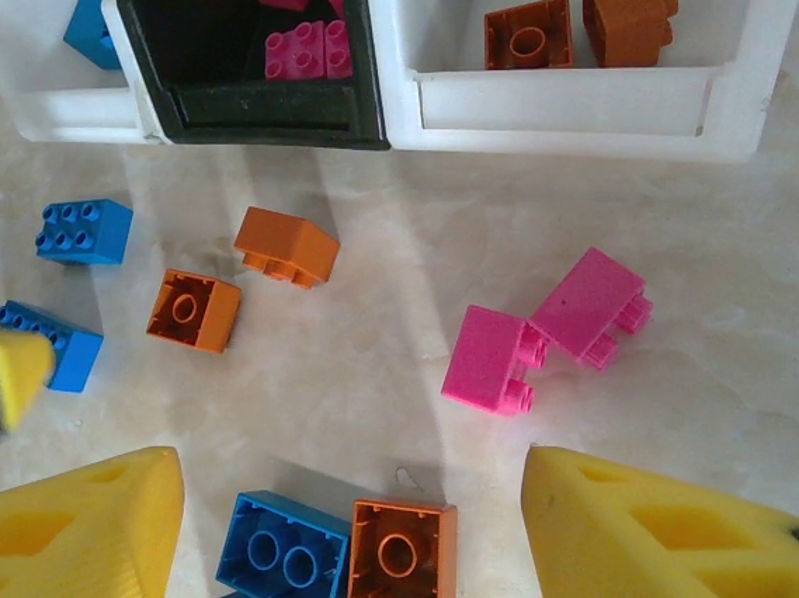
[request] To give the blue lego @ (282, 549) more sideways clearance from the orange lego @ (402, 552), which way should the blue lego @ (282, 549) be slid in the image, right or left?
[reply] left
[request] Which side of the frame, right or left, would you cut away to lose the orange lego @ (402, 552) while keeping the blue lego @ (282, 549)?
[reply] right
